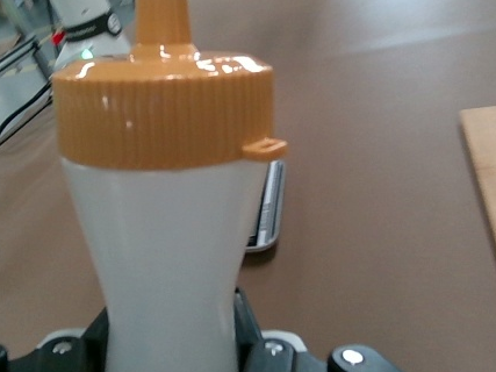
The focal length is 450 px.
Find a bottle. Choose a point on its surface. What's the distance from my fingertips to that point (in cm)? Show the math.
Where the fingertips would meet: pixel (183, 312), depth ≈ 16.4 cm
Bottle: pixel (165, 128), depth ≈ 8.2 cm
Forward = object depth − fingertip depth = 8.2 − 16.4 = -8.2 cm
Right of the fingertips ≈ 0.2 cm
Down from the fingertips ≈ -6.3 cm
Distance = √(forward² + right² + down²) = √((-8.2)² + 0.2² + (-6.3)²) = 10.3 cm
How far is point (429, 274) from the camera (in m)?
0.375
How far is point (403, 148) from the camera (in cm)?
52.5
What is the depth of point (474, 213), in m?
0.414
